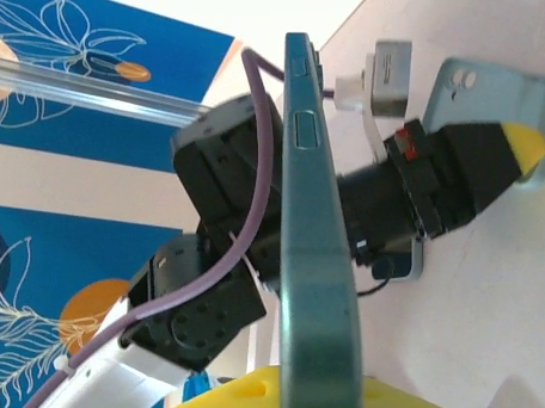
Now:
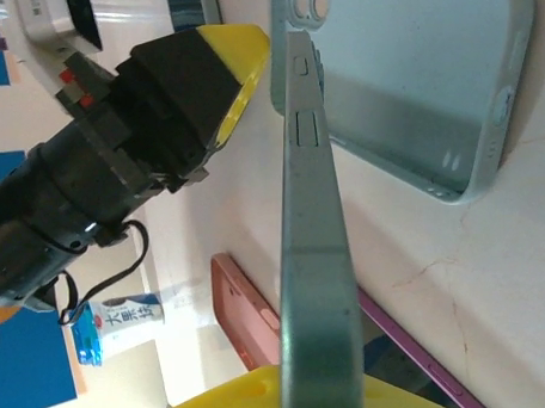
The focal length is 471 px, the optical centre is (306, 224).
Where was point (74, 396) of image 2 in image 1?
out of view
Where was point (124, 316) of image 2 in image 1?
hidden
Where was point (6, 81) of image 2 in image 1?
hidden
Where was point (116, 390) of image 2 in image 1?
out of view
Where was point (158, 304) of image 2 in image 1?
hidden
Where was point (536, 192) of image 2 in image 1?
out of view
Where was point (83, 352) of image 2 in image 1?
out of view
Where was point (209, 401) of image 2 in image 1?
on the gripper
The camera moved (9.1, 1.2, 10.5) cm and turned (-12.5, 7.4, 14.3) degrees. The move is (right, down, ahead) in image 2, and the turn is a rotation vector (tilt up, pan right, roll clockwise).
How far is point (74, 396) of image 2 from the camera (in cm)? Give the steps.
Match in image 1: out of view, so can't triangulate
Depth ≈ 75.6 cm
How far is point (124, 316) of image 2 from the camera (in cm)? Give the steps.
Match in image 1: hidden, so can't triangulate
Depth ≈ 63.5 cm
